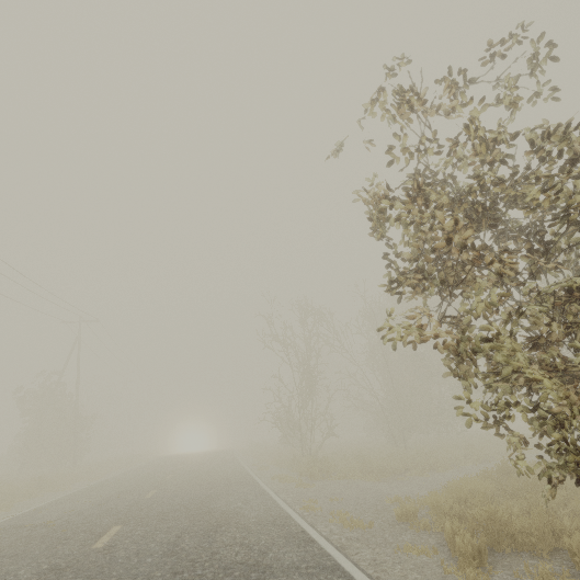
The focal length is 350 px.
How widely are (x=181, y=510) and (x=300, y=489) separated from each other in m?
4.55

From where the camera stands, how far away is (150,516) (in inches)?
294

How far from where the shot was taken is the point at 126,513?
26.1ft

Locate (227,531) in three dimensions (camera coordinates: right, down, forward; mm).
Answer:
(-1145, 4435, 6101)

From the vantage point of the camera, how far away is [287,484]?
1248 cm

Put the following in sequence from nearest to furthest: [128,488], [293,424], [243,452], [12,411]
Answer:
1. [128,488]
2. [293,424]
3. [243,452]
4. [12,411]

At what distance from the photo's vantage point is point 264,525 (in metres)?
6.41

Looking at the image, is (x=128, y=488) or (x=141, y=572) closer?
(x=141, y=572)

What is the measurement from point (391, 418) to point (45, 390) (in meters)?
26.2

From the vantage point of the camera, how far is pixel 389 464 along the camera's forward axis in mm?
14750

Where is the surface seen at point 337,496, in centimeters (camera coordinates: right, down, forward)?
(135, 596, 970)

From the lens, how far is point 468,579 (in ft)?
13.5

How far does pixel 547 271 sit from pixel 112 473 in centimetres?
2661

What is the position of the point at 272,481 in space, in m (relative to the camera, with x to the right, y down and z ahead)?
(-0.69, 7.52, 13.14)

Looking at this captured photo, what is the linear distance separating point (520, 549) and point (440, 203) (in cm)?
514

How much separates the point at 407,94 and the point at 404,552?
6.23m

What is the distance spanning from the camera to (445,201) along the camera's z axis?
3960mm

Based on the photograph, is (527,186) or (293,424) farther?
(293,424)

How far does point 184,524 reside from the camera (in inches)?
262

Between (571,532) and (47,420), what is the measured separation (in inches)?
1283

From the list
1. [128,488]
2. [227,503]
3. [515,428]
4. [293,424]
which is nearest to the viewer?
[227,503]

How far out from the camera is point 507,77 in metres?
3.45
